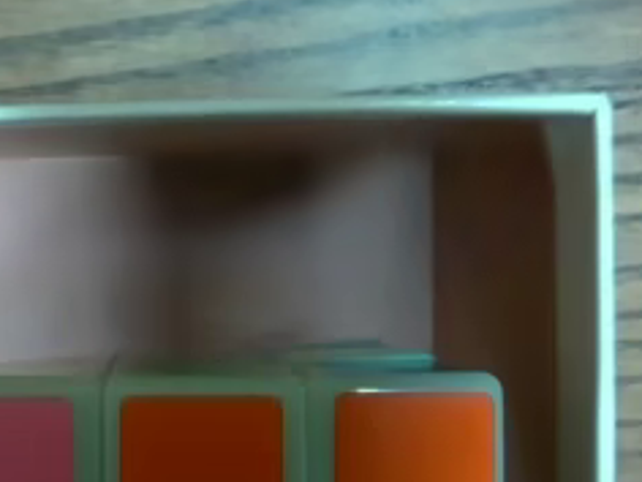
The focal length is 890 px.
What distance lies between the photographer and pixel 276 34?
18.3 cm

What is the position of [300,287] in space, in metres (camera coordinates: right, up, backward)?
(-0.005, -0.010, -0.189)

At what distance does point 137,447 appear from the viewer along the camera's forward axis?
0.253 feet

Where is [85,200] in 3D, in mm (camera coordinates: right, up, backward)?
(-51, 9, -185)

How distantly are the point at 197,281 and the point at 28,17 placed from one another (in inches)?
2.60

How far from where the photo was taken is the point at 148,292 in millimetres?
187

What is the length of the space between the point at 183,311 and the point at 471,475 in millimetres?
115

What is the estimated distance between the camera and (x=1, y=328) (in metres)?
0.185

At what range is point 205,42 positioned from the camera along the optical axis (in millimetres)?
183

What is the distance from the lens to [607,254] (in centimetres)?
9.6

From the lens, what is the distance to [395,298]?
0.191 metres

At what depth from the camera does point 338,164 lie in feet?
0.619

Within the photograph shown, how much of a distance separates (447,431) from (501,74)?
0.392 ft

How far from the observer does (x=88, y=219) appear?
18.5cm

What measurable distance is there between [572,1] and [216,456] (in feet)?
0.463

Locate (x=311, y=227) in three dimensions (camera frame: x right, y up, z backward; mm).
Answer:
(-3, 3, -189)

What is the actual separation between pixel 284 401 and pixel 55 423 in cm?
2.1

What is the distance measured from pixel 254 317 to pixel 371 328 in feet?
0.082
